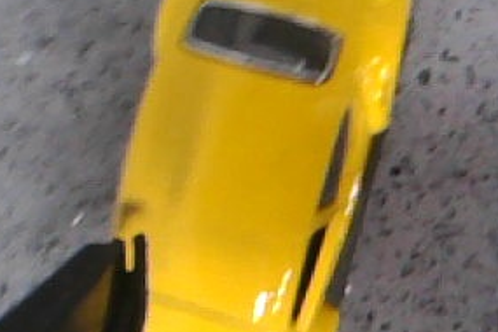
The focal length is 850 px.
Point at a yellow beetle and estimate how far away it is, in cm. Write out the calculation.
Location: (282, 25)
Edges: (128, 148), (360, 203)
Size in pixels = √((360 - 128)² + (203 - 148)²) = 238 px
Physical size ≈ 4.2 cm
Depth = focal length × physical size / size in pixels = 850 × 4.2 / 238 = 15.0 cm
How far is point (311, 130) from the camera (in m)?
0.139
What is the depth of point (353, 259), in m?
0.177
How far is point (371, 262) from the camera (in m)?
0.179
